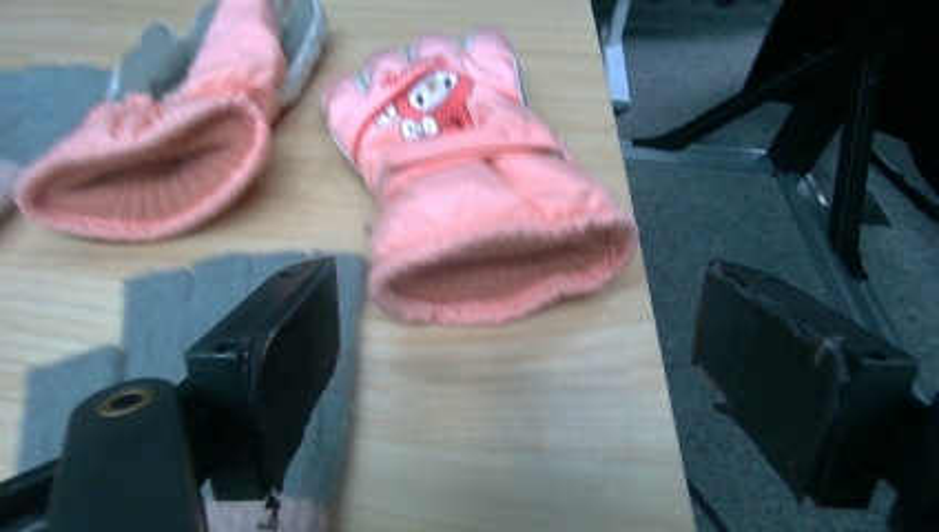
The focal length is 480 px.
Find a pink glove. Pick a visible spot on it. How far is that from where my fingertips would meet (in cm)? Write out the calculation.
Where the fingertips would meet: at (506, 293), depth ≈ 11.2 cm
Pink glove: at (158, 160), depth ≈ 20.5 cm
Ahead = object depth - fingertip depth = 20.5 - 11.2 = 9.3 cm
Right of the fingertips ≈ -14.2 cm
Down from the fingertips ≈ -5.1 cm
Straight-line distance = √(ahead² + right² + down²) = √(9.3² + (-14.2)² + (-5.1)²) = 17.7 cm
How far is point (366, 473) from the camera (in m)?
0.15
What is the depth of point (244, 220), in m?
0.23
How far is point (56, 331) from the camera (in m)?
0.18
